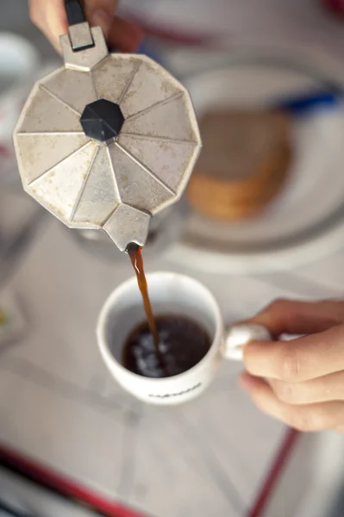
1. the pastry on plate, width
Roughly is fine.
around 86 millimetres
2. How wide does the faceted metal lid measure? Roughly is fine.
around 84 millimetres
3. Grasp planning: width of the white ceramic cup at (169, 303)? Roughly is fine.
around 70 millimetres
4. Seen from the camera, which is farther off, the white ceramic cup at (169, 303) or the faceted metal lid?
the white ceramic cup
